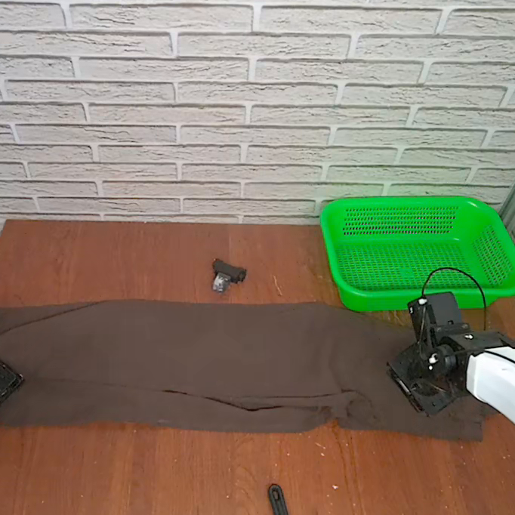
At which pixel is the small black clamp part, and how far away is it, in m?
(223, 274), 1.138 m
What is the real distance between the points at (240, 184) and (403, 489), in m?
0.681
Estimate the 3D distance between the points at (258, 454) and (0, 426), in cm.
44.0
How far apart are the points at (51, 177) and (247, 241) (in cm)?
44.9
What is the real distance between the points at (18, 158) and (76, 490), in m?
0.676
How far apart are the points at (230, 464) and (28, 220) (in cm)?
73.0
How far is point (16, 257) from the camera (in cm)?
118.8
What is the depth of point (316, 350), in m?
1.031
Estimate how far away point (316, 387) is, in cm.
95.7
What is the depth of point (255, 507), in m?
0.858
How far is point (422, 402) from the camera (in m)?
0.822
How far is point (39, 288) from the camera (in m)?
1.142
